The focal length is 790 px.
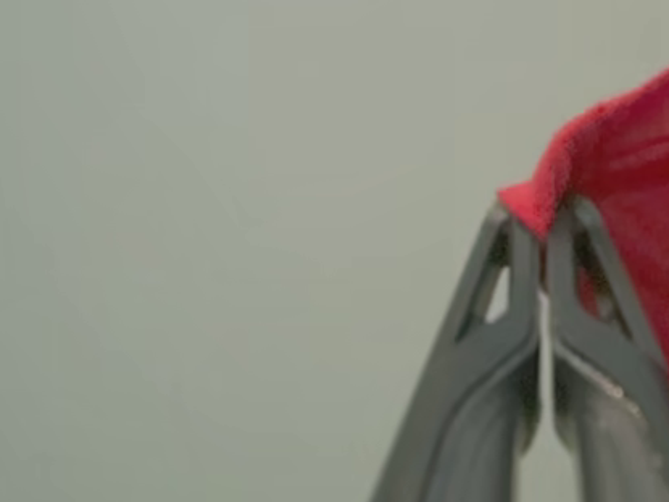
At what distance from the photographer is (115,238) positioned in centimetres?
48.0

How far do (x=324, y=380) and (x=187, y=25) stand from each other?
0.209 m

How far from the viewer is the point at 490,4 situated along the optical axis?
0.417 metres

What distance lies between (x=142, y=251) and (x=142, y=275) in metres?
0.013

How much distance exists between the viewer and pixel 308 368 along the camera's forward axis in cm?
47.0

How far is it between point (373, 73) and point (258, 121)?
0.222 ft

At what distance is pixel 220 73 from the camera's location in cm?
45.3

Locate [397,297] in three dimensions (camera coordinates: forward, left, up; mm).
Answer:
(454, -35, -27)

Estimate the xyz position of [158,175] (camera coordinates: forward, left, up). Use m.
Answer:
(0.469, 0.093, 0.042)

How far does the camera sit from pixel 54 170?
0.479 meters

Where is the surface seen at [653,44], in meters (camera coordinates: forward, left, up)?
(0.401, -0.171, 0.112)

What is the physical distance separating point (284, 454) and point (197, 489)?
5.2 centimetres

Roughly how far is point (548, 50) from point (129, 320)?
27.5 cm

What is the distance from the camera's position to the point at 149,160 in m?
0.469

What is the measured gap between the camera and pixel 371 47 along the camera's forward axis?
1.425 ft

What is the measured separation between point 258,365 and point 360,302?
6.6 centimetres

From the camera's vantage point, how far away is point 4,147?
48.1 cm

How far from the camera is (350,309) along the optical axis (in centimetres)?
46.1
